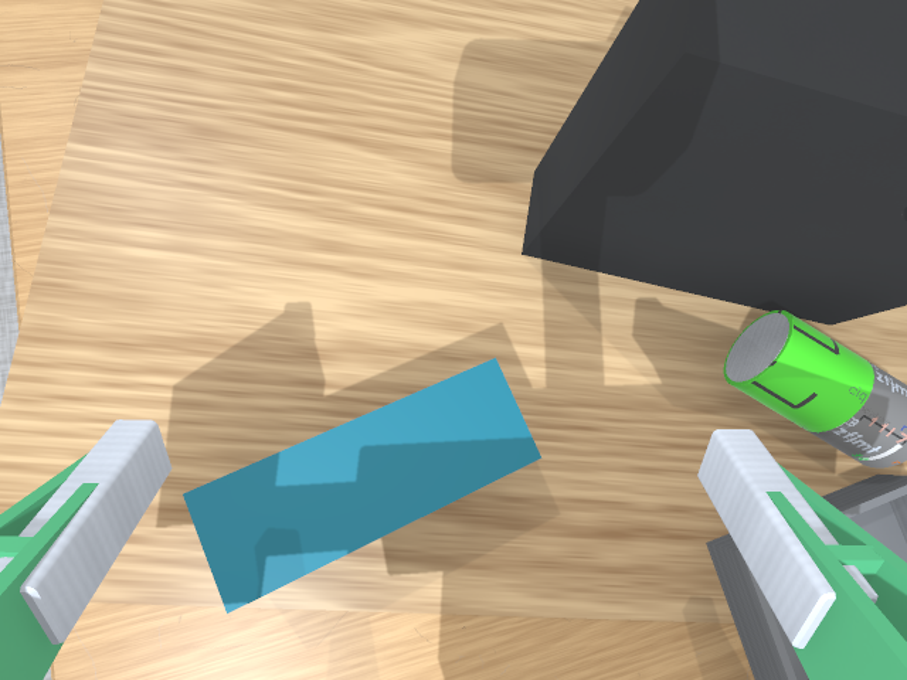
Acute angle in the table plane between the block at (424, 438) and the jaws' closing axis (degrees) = 25
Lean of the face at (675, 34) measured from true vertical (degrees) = 0
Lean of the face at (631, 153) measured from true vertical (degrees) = 0
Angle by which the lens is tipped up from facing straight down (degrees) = 15
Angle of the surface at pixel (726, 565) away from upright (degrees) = 0
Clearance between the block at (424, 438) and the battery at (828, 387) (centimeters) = 9
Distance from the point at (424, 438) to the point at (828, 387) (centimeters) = 14
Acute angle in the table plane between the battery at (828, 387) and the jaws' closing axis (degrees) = 29
